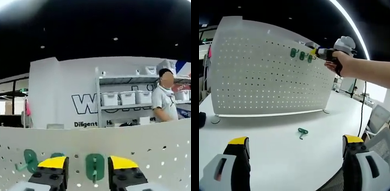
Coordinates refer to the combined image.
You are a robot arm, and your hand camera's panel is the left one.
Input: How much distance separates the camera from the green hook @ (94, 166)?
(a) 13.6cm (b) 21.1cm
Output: (a)
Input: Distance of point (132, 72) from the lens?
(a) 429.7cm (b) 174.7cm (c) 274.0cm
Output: (c)
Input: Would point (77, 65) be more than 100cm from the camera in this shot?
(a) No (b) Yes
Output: (b)
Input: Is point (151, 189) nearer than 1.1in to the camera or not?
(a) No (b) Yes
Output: (a)
